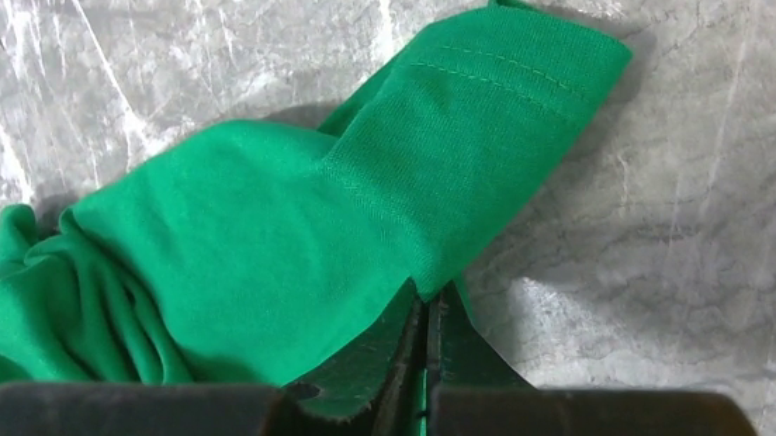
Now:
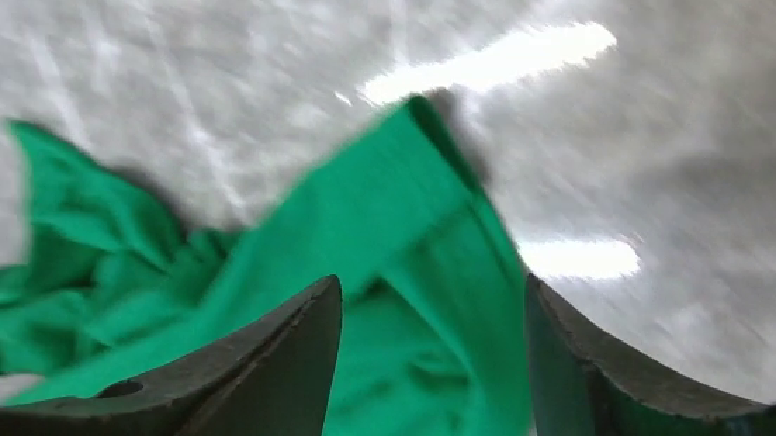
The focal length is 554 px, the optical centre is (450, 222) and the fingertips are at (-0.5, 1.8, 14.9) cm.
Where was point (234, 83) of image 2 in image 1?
[173, 53]
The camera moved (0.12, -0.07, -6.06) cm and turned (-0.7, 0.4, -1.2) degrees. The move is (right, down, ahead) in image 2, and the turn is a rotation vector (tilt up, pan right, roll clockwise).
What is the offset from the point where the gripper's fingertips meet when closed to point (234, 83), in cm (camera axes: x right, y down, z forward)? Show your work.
Same point in image 1: (173, 53)
Lens distortion: small
With the camera's turn undone = (173, 53) rotated by (0.7, -0.4, 1.2) degrees = (171, 39)
Parallax in x = 171 - 234 = -63 px
Pixels from centre = 171 - 450 = -279 px
Depth = (focal length × move right - pixels from centre × move ahead) / parallax = (554 × 0.12 - (-279) × (-6.06)) / (-63) = (66.48 - 1690.74) / (-63) = -1624.26 / (-63) = 25.8 cm
Right of the camera = (x - centre x) × depth / focal length = (234 - 450) × 25.8 / 554 = -10.1 cm
Down from the camera = (y - centre y) × depth / focal length = (83 - 222) × 25.8 / 554 = -6.5 cm
Offset = (right, down, depth) - fingertips = (-10.1, -6.5, 25.8) - (-0.5, 1.8, 14.9) = (-9.6, -8.3, 10.9) cm
Is that point where the fingertips would close? no
